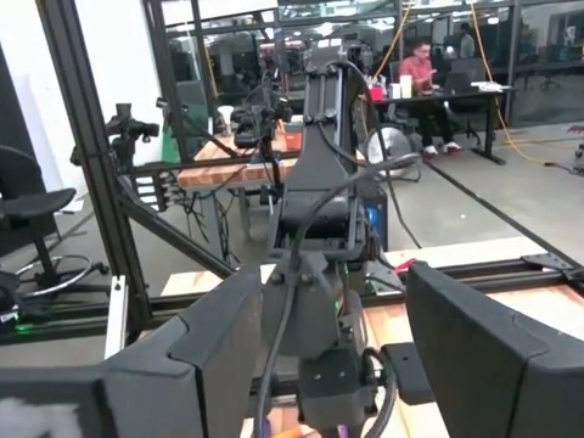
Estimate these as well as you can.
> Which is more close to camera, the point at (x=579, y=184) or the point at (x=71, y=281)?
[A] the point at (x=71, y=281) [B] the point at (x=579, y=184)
[A]
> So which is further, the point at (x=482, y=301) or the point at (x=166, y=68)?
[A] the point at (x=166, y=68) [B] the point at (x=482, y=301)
[A]
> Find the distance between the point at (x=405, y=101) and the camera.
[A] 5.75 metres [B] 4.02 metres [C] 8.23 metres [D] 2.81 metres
[B]
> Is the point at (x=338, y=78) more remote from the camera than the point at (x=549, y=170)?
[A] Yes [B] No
[B]
